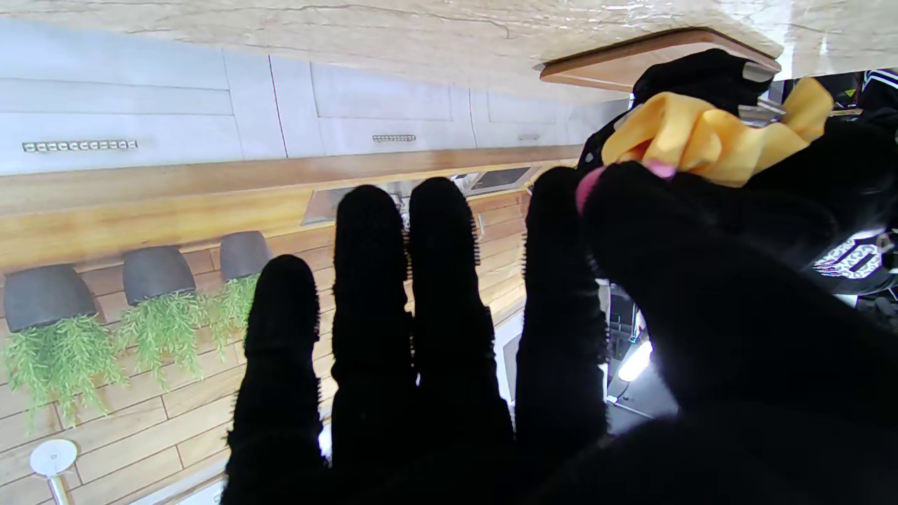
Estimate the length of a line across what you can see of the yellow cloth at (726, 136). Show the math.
True size ≈ 9.2 cm
Endpoints: (603, 149), (823, 127)
Apparent size = √((823 − 603)² + (149 − 127)²) = 221 px
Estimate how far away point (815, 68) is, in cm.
57.5
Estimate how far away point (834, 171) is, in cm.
15.0
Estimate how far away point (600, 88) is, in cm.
67.1
